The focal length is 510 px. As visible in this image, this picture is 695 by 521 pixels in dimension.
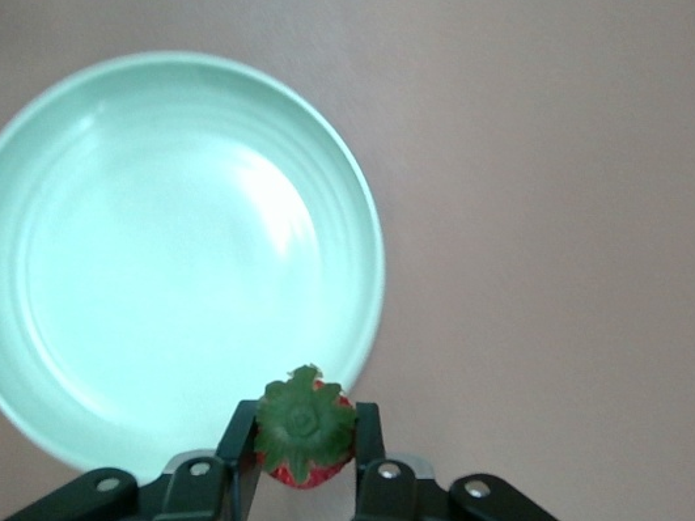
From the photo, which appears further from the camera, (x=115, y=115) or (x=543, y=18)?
(x=543, y=18)

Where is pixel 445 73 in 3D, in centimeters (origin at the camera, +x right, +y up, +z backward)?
(5.2, 9.9, -26.8)

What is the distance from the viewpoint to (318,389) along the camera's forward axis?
5.63 inches

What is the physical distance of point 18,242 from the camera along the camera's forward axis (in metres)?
0.24

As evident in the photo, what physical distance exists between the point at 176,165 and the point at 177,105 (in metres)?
0.03

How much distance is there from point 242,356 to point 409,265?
95mm

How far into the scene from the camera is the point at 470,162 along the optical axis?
26.6 centimetres

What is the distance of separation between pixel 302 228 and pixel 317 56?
92mm

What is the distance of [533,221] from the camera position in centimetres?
26.5

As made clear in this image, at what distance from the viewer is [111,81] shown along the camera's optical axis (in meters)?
0.24

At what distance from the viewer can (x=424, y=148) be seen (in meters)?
0.27

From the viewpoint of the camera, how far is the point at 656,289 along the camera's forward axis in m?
0.27

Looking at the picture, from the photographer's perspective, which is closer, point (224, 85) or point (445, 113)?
point (224, 85)

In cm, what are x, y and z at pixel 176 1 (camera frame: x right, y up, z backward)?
(-9.1, 13.8, -26.6)

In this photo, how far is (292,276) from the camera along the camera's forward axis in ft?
0.83

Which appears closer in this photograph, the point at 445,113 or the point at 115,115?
the point at 115,115

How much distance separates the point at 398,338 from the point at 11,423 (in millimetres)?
201

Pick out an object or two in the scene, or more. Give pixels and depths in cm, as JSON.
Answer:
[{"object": "plate", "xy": [73, 254], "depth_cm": 24.9}]
